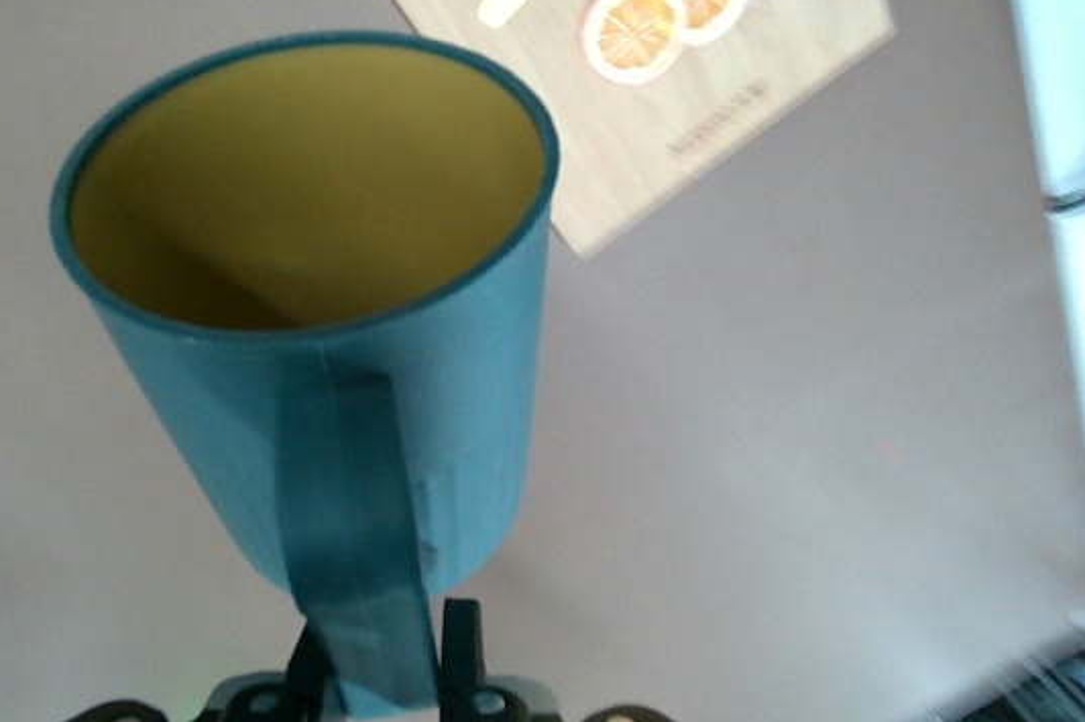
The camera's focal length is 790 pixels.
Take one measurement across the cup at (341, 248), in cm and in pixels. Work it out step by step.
Physical size ≈ 10.8 cm
Edge pixels: (221, 53), (512, 524)
Size in the image = √((512 − 221)² + (524 − 53)²) = 554 px
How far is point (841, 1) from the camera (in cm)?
47.0
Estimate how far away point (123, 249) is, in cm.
13.8
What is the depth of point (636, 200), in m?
0.519
